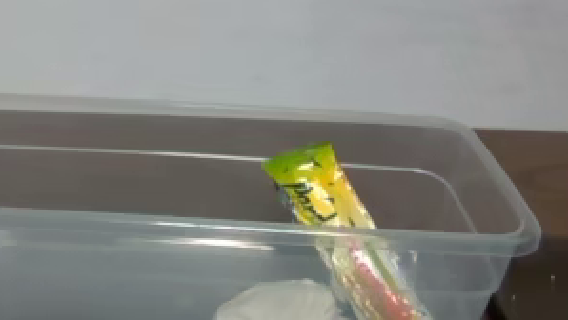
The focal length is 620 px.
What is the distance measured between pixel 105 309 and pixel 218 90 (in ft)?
1.113

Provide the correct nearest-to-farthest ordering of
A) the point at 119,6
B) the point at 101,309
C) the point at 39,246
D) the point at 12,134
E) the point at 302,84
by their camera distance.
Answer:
the point at 39,246, the point at 101,309, the point at 12,134, the point at 119,6, the point at 302,84

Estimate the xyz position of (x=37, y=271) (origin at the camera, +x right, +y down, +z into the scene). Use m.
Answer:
(-0.117, 0.053, 0.279)

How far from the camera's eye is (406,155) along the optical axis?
0.383 metres

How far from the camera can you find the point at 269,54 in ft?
1.948

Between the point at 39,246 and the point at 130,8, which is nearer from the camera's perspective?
the point at 39,246

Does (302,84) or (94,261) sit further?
(302,84)

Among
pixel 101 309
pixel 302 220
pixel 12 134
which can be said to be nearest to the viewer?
pixel 101 309

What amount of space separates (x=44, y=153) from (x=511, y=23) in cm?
43.2

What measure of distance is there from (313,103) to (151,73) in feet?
0.524

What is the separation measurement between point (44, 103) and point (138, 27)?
0.717ft

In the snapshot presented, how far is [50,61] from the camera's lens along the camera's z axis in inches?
22.90

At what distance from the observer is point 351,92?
0.616 m

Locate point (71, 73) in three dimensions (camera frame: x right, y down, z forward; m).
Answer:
(-0.207, -0.084, 0.588)

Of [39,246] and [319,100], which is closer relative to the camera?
[39,246]

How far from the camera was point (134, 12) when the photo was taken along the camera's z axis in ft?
1.862

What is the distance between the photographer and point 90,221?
0.262m

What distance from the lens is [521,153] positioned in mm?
599

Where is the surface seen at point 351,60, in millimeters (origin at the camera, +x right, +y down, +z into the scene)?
(60, -92, 602)

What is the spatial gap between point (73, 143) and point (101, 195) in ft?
0.127

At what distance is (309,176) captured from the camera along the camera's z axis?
34.5 cm

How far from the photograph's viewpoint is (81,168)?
0.384 metres

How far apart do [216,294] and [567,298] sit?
0.233m
